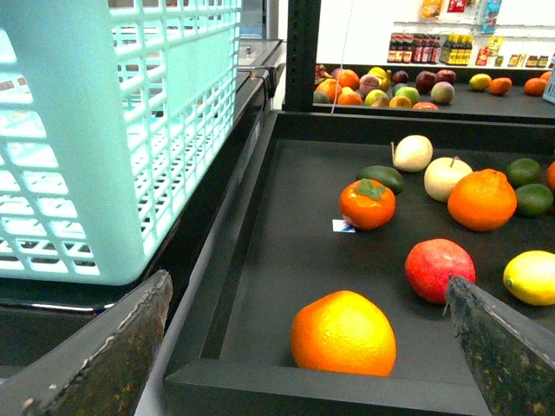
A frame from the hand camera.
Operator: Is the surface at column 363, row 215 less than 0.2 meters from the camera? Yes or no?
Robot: No.
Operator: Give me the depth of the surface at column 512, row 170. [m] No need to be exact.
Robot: 0.72 meters.
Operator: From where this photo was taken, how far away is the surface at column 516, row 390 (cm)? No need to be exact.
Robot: 7 centimeters.
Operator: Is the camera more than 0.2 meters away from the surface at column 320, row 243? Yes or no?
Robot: Yes.
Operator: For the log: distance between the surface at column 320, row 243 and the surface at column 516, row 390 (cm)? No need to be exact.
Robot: 49 centimeters.
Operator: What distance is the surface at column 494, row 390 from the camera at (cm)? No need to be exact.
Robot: 8 centimeters.
